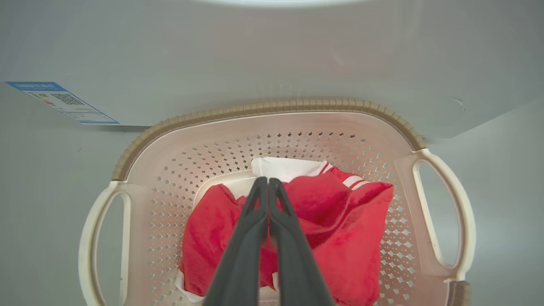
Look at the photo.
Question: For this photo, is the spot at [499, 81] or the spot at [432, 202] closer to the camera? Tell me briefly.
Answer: Should be the spot at [499, 81].

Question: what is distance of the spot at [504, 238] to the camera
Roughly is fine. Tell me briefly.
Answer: 38cm from the camera.

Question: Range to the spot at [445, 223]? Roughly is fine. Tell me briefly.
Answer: Looks like 37cm.

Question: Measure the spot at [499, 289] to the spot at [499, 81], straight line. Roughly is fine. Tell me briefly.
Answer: Around 42cm, point to point.

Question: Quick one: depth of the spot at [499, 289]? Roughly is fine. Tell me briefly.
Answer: Estimated at 36cm.

